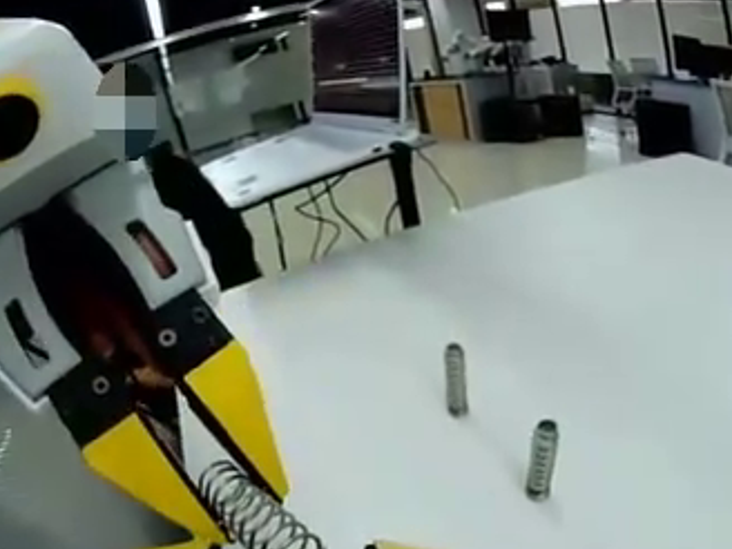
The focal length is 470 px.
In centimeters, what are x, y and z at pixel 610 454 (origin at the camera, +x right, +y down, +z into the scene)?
(17.2, 11.3, 27.6)

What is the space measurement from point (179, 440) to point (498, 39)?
18.190 ft

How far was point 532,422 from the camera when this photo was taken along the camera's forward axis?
320 mm

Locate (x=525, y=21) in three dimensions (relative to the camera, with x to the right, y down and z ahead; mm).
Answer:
(1926, -2926, 4673)

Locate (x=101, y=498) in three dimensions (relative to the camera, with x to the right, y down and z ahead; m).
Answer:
(-0.175, 0.149, 0.254)

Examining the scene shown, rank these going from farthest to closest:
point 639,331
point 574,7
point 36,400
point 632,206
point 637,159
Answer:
point 574,7 → point 637,159 → point 632,206 → point 639,331 → point 36,400

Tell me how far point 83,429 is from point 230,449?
4.4cm

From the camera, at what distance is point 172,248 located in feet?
0.47

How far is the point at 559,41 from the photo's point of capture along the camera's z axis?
16.660ft

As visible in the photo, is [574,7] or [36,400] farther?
[574,7]

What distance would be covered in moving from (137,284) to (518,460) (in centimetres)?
26.3

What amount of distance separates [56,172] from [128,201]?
1.08 inches

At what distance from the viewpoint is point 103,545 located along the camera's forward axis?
22.8 cm

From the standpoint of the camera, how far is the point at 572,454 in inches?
11.21

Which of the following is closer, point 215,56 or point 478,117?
point 478,117

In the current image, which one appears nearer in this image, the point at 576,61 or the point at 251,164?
the point at 251,164

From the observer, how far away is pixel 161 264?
0.460 feet

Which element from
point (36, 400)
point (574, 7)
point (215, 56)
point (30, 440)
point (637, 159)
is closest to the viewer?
point (36, 400)

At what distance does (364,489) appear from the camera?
0.949ft

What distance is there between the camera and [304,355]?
0.45m

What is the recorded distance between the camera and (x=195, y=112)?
574.3 cm

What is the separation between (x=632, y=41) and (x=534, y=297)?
5.91 meters

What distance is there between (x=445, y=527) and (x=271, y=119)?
6.12 meters
